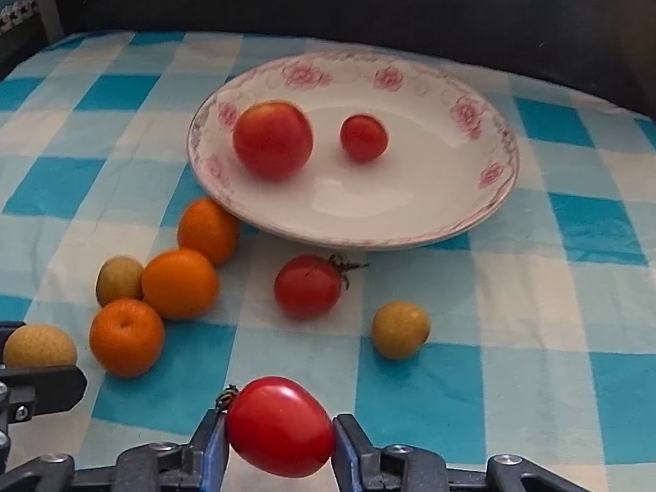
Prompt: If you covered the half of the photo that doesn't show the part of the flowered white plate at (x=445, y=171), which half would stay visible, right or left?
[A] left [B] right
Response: [B]

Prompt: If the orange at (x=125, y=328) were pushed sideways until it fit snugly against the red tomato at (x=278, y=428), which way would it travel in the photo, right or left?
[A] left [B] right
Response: [B]

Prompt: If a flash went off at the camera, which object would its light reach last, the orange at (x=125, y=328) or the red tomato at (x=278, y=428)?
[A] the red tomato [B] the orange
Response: [B]

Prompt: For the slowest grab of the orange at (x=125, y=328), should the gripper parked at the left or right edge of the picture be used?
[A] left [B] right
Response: [B]

